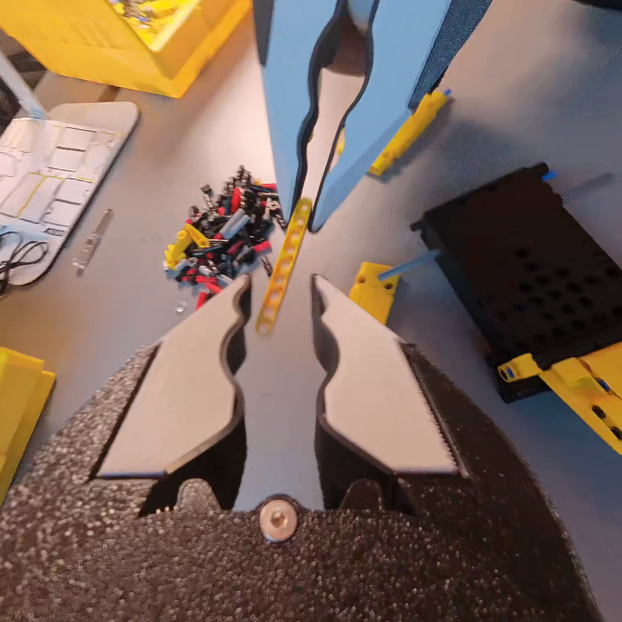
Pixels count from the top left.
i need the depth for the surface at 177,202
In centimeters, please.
27.6 cm

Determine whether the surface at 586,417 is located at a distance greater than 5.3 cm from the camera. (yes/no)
Yes

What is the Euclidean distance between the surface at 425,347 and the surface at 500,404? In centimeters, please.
4.3 cm

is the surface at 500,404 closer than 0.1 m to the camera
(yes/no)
No

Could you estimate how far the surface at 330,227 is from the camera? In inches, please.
9.0 in

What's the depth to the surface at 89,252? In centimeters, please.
27.7 cm

